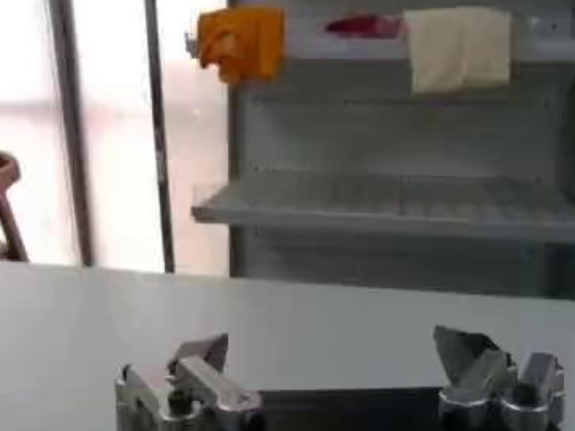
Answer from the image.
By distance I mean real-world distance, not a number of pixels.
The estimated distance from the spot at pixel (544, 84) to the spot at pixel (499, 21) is 0.4 meters.
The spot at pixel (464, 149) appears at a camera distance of 1.4 meters.
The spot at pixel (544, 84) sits 1.3 meters from the camera.
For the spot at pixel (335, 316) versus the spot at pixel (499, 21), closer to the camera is the spot at pixel (335, 316).
